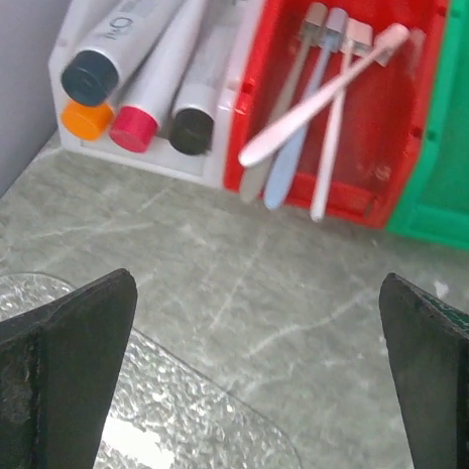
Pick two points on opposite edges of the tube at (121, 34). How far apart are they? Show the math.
Real size: about 3.3 cm
Opposite edges: (104, 19), (145, 56)
Apparent size = sqrt((145 - 104)^2 + (56 - 19)^2) = 55 px
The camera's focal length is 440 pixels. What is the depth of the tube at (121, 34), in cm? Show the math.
Depth = focal length * real size / apparent size = 440 * 3.3 / 55 = 26.4 cm
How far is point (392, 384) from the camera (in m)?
0.329
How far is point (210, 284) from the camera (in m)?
0.334
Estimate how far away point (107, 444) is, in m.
0.314
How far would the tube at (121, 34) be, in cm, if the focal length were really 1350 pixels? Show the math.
Depth = focal length * real size / apparent size = 1350 * 3.3 / 55 = 81.0 cm
